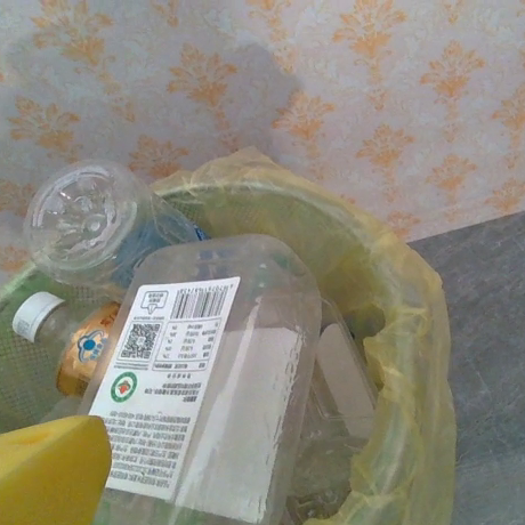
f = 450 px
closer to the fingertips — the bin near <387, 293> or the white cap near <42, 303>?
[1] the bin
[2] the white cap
1
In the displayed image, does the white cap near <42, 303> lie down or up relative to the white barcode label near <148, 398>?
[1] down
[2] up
2
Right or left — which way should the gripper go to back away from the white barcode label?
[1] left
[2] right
2
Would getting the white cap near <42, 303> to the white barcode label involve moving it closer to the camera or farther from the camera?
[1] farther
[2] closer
2
